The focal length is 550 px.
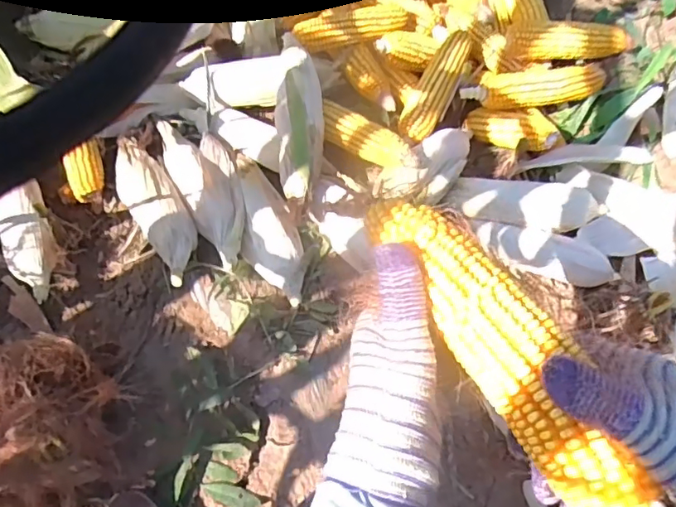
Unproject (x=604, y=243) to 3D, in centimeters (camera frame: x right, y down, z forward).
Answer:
(34.9, -1.4, 71.9)

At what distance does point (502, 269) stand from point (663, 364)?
0.456 meters

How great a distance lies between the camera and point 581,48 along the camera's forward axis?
759mm

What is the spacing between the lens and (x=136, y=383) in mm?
652

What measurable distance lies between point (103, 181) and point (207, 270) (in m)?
0.191

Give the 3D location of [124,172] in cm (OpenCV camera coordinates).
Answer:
(-28.0, -10.6, 72.1)

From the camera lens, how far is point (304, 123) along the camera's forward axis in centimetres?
70.2

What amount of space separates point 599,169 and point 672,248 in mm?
155

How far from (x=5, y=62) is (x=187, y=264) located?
0.285 meters

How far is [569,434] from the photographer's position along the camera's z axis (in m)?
0.257

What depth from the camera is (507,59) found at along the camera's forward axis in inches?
31.26

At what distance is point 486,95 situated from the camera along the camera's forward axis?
0.754m

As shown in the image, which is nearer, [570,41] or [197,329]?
[197,329]

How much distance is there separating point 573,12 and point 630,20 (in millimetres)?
86

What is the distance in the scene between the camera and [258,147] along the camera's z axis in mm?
759

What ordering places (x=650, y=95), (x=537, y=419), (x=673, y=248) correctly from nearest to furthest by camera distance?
(x=537, y=419), (x=673, y=248), (x=650, y=95)

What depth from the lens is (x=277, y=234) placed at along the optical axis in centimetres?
69.9

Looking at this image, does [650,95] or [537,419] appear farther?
[650,95]

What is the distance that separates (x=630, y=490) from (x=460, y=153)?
0.539 metres

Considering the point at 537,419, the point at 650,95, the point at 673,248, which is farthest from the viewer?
the point at 650,95

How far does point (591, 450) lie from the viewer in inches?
9.88

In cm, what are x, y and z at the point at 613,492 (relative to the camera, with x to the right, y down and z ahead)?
(12.3, 10.7, 24.6)

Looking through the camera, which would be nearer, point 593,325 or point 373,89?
point 593,325
